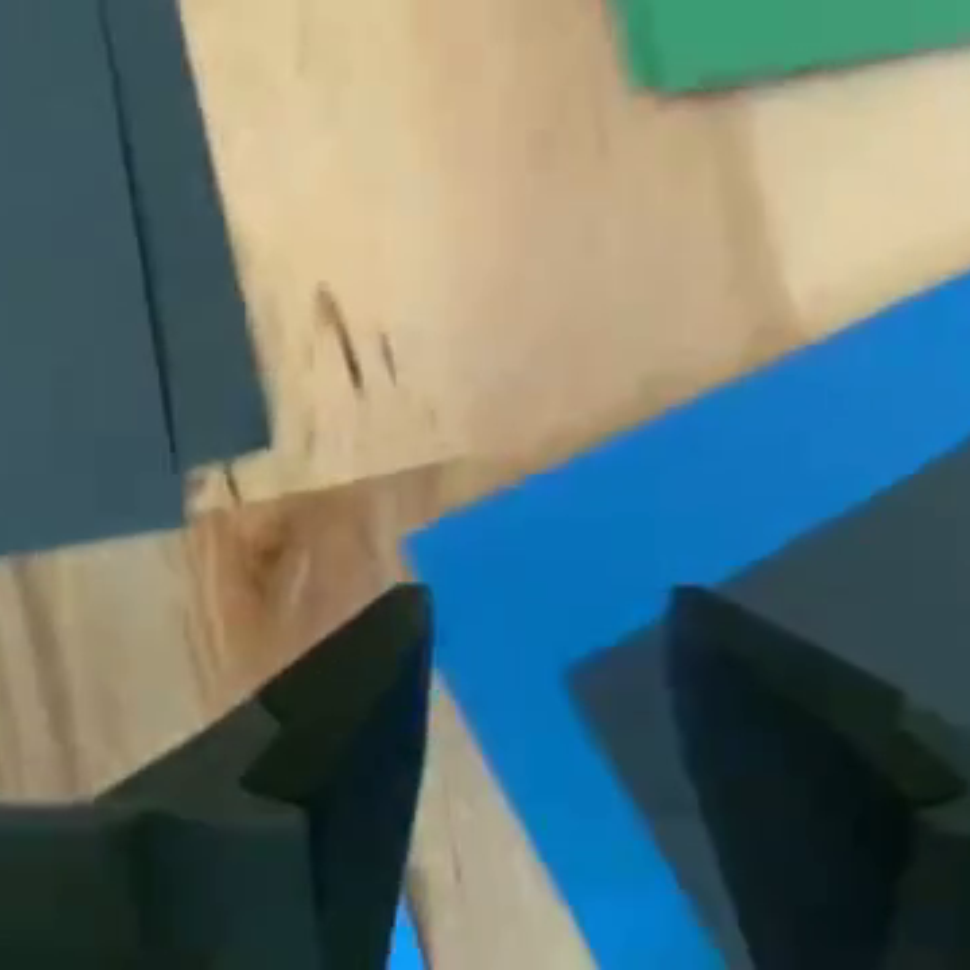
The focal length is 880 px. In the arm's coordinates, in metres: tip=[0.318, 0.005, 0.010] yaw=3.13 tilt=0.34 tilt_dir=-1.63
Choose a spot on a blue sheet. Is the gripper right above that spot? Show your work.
Blue sheet: at (551, 567)
Spot straight below the gripper: (555, 614)
Gap right in the picture ≈ 0.000 m
Gap up in the picture ≈ 0.006 m
Picture right, in the arm's axes = (cos(yaw), sin(yaw)) = (cos(3.13), sin(3.13)) = (-1.000, 0.012)
Picture up, in the arm's axes = (-sin(yaw), cos(yaw)) = (-0.012, -1.000)
Move = gap right × picture right + gap up × picture up = 0.000 × (-1.000, 0.012) + 0.006 × (-0.012, -1.000) = (0.000, -0.006) m
New position = tip + move = (0.318, 0.005) + (0.000, -0.006) = (0.318, -0.001) m
Length of the move = √(0.000² + (-0.006)²) = 0.006 m
Lined up (within 0.02 m)? 0.006 < 0.02, so yes
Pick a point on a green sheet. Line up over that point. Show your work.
Green sheet: at (701, 41)
Spot straight below the gripper: (555, 614)
Gap right in the picture ≈ 0.023 m
Gap up in the picture ≈ 0.085 m
Picture right, in the arm's axes = (cos(yaw), sin(yaw)) = (cos(3.13), sin(3.13)) = (-1.000, 0.012)
Picture up, in the arm's axes = (-sin(yaw), cos(yaw)) = (-0.012, -1.000)
Move = gap right × picture right + gap up × picture up = 0.023 × (-1.000, 0.012) + 0.085 × (-0.012, -1.000) = (-0.024, -0.085) m
New position = tip + move = (0.318, 0.005) + (-0.024, -0.085) = (0.294, -0.080) m
Length of the move = √((-0.024)² + (-0.085)²) = 0.088 m
Lined up before moving (within 0.02 m)? 0.088 ≥ 0.02, so no
